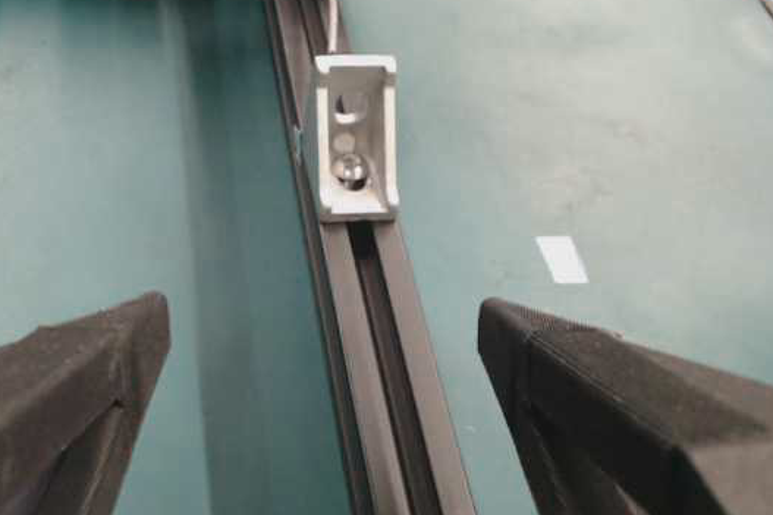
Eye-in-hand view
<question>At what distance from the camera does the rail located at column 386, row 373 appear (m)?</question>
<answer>0.191 metres</answer>
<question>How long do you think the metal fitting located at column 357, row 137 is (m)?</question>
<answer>0.037 metres</answer>
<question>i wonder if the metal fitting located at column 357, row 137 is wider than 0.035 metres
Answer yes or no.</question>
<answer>No</answer>
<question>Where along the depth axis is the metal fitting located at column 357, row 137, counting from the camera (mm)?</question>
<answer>225 millimetres</answer>
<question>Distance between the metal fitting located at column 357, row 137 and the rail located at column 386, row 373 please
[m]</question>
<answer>0.063 metres</answer>
